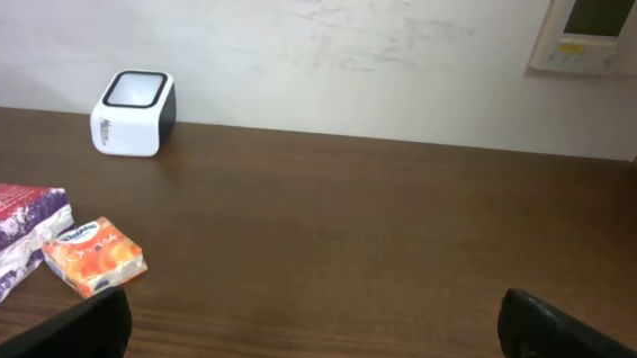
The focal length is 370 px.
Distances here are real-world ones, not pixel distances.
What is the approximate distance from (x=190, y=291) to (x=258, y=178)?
0.200 meters

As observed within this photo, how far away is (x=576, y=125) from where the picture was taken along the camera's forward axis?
61.4cm

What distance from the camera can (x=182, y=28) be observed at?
54.8cm

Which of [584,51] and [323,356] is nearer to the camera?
[323,356]

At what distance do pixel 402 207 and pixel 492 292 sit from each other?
0.142m

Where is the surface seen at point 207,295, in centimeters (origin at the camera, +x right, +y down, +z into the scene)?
(-9.4, 9.8, 30.6)

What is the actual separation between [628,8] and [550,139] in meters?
0.208

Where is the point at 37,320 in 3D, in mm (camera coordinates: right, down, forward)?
(-213, 107, 270)

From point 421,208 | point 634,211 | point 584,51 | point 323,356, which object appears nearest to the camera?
point 323,356

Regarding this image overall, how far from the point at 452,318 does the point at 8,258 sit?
35.9 cm

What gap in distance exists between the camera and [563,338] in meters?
0.072

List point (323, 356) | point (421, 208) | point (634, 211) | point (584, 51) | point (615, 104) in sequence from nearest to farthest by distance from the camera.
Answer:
1. point (323, 356)
2. point (421, 208)
3. point (634, 211)
4. point (584, 51)
5. point (615, 104)

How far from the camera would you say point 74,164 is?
0.468 m

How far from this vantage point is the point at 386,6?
53.0 cm

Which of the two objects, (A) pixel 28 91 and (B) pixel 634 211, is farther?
(A) pixel 28 91

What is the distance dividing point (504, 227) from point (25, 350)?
0.458m

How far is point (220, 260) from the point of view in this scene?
344mm

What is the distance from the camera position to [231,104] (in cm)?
60.7

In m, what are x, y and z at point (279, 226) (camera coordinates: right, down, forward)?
(-0.042, 0.052, 0.397)

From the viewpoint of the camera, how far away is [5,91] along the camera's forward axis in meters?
0.599

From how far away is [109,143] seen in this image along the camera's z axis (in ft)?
1.596

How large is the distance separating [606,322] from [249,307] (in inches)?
12.12

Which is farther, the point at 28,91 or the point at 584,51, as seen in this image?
the point at 28,91
